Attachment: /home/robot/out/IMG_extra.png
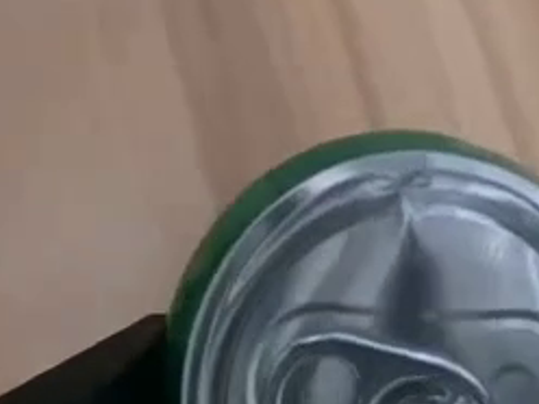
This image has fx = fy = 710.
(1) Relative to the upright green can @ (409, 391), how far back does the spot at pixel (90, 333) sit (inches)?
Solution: 4.9 inches
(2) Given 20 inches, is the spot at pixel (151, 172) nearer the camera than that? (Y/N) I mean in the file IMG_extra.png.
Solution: Y
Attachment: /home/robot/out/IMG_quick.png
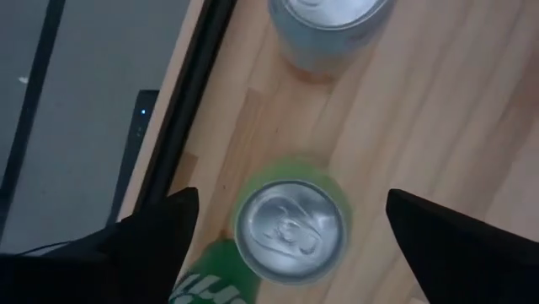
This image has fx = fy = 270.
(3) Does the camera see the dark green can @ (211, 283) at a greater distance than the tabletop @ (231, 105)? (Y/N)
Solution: N
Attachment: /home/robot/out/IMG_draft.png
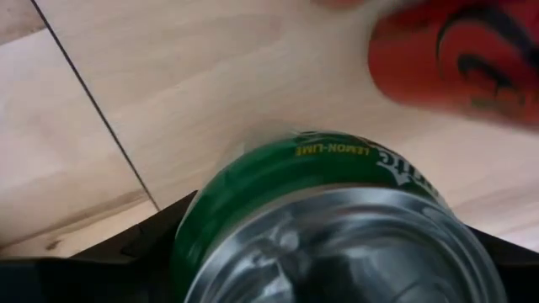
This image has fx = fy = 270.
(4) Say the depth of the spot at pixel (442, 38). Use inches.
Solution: 4.4 inches
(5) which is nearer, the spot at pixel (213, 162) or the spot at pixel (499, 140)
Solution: the spot at pixel (213, 162)
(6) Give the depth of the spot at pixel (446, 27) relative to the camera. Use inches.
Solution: 4.3 inches
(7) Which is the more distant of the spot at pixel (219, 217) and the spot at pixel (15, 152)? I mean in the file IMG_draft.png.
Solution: the spot at pixel (15, 152)
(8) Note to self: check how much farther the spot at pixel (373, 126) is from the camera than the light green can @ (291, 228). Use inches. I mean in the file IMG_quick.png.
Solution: 4.3 inches
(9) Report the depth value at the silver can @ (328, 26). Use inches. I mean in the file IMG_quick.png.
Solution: 5.1 inches
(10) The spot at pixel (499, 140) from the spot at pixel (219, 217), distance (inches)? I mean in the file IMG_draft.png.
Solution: 11.4 inches
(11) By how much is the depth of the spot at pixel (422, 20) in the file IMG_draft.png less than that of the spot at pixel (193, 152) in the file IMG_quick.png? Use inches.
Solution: 5.1 inches
